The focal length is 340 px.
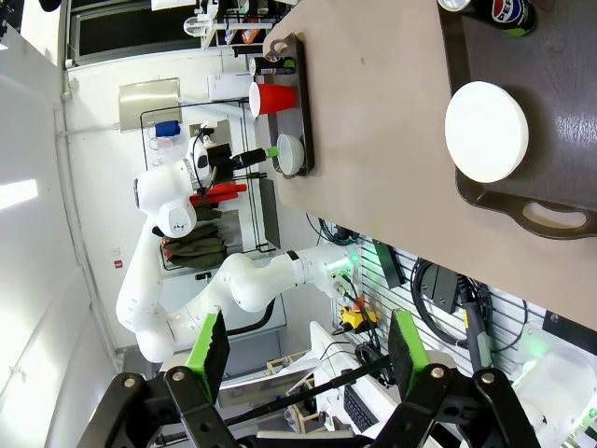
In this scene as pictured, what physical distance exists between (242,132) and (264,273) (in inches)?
139.63

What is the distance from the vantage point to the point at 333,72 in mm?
680

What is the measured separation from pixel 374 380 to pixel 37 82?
4126 millimetres

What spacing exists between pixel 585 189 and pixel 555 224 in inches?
2.17

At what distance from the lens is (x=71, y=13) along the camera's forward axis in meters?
3.075

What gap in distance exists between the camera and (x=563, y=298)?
30.6 centimetres

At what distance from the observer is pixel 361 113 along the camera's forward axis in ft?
2.046

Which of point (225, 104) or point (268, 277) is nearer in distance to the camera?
point (268, 277)

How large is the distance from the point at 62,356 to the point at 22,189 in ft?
5.854

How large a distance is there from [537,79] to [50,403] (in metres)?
3.768

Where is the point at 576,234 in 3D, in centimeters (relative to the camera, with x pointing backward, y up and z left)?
(-25.9, -0.3, -27.1)

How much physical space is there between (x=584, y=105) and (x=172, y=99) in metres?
4.344

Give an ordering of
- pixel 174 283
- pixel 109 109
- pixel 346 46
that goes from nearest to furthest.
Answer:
pixel 346 46 < pixel 109 109 < pixel 174 283

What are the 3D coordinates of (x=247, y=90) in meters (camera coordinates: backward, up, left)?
(-3.932, 1.757, 0.690)

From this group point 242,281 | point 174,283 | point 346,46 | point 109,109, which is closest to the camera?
point 346,46

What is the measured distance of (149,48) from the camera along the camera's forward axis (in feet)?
11.790

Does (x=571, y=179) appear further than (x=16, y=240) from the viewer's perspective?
No

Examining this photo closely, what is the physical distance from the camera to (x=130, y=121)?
3723 millimetres

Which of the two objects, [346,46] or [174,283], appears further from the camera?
[174,283]

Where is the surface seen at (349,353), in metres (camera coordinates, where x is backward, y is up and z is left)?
(-1.129, -0.427, -0.162)

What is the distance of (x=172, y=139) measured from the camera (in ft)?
12.923

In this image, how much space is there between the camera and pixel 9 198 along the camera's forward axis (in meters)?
2.260

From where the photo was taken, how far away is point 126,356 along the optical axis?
431.5 centimetres
